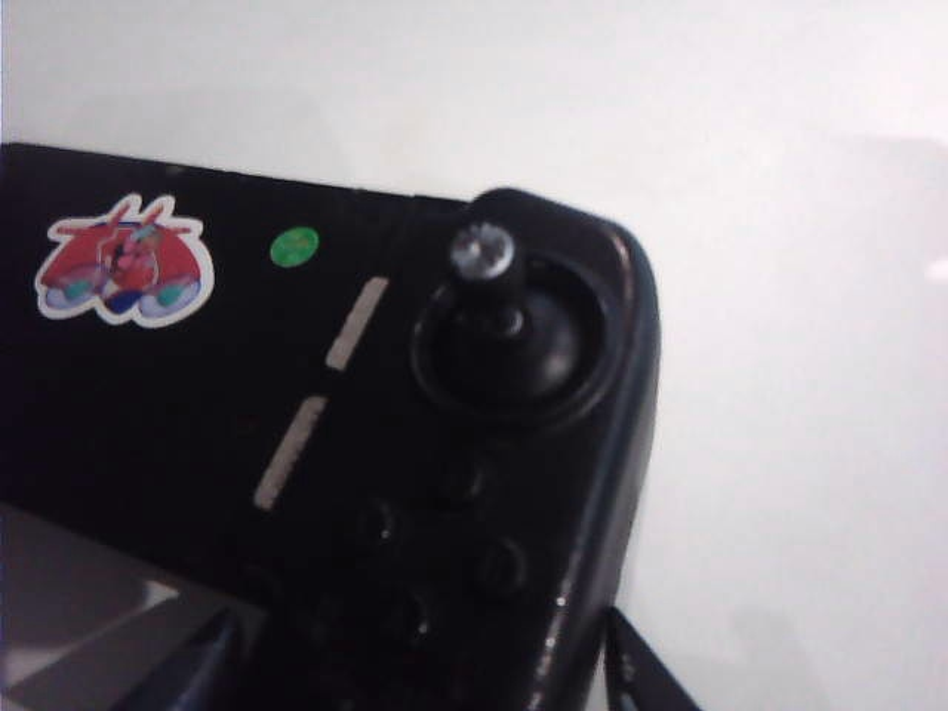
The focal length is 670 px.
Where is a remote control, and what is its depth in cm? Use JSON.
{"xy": [296, 445], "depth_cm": 10.5}
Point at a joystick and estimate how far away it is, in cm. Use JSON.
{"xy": [483, 255], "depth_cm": 8.2}
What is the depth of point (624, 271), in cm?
9.9
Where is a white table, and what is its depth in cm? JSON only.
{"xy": [772, 221], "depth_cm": 14.1}
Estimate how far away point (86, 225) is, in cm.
14.7
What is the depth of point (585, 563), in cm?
7.9
